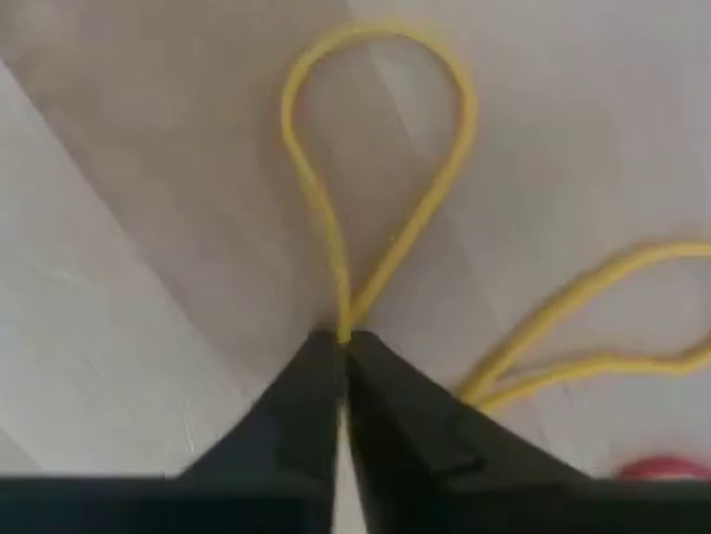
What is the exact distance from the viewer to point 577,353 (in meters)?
0.11

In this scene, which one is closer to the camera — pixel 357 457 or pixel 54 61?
pixel 54 61

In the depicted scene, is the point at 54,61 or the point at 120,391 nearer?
the point at 54,61

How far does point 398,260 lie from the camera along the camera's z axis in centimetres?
9.2

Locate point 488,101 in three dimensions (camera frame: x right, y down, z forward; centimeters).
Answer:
(1.8, -2.3, 8.4)

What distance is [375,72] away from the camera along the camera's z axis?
0.08 meters

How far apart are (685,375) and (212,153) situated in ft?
0.30

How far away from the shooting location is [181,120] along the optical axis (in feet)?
0.26

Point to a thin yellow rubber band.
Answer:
(378, 151)

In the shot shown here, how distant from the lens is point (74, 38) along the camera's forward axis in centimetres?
7.1

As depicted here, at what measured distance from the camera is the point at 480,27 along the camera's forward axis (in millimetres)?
79

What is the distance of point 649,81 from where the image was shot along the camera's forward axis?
3.40 inches

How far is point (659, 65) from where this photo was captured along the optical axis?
0.09 m

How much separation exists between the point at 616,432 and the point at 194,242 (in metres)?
0.09

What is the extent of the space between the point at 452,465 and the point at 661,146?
59mm

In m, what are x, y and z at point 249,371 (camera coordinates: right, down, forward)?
(-0.018, 0.018, 0.097)

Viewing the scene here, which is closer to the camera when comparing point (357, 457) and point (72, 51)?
point (72, 51)

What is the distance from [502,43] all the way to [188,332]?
0.06 m
